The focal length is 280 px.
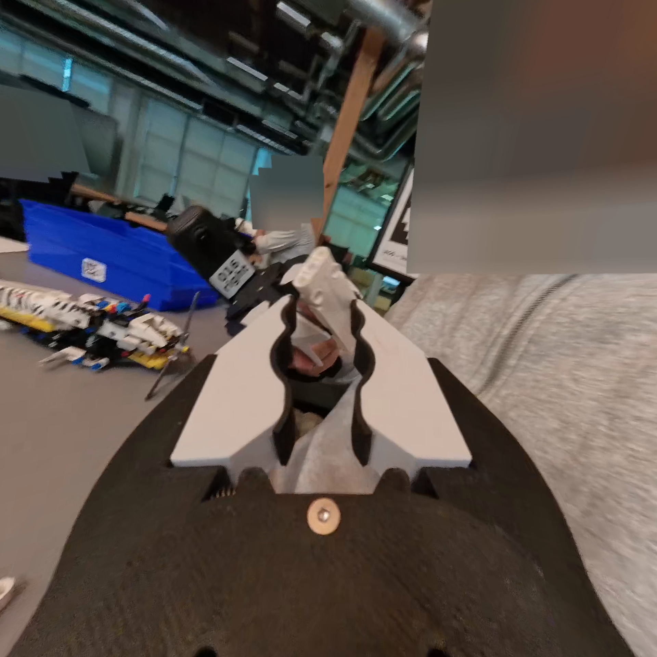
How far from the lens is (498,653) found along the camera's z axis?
3.7 cm

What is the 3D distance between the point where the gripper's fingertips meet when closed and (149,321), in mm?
246

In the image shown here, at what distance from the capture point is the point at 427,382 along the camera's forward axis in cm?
8.5

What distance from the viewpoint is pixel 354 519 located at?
5.0 cm

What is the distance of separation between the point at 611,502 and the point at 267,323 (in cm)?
16.9

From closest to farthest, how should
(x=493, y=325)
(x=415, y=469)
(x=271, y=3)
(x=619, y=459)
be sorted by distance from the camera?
(x=415, y=469) → (x=619, y=459) → (x=493, y=325) → (x=271, y=3)

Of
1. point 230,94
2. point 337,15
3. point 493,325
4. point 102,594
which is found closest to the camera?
point 102,594

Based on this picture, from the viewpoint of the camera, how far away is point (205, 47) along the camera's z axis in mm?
3564

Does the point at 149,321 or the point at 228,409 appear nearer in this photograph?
the point at 228,409

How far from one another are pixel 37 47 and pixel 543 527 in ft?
25.81

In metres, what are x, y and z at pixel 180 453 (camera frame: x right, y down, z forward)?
(-0.035, 0.029, 0.064)

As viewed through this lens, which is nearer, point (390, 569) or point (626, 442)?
point (390, 569)

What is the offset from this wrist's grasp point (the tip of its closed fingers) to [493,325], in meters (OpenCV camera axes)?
(0.134, 0.012, 0.071)

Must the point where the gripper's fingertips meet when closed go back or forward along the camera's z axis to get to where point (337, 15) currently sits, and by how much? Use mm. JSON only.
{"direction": "forward", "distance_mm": 1946}

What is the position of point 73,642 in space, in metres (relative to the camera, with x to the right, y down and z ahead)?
(-0.035, 0.043, 0.037)

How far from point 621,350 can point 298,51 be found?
15.426 ft

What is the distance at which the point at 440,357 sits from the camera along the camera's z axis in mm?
248

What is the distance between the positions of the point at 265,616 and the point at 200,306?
2.012 ft

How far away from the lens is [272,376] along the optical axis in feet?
0.28

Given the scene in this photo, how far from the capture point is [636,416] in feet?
0.43

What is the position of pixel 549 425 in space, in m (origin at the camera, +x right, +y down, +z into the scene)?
(0.126, 0.056, 0.158)

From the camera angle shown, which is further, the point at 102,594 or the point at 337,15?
the point at 337,15

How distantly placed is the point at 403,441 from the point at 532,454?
137 mm

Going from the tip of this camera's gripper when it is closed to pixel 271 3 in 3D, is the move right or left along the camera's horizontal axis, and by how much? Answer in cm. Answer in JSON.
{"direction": "left", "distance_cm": 59.1}

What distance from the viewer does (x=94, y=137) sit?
4.60m

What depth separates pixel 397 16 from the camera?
2081 millimetres

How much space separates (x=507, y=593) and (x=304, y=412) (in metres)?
0.46
